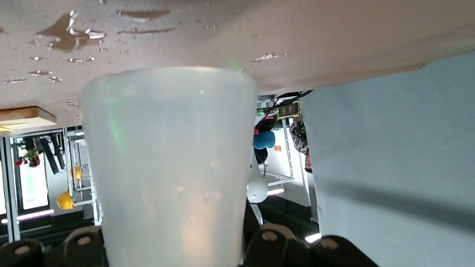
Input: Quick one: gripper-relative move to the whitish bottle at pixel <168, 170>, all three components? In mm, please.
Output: It needs 3 mm to the left, 39 mm up and 53 mm back.
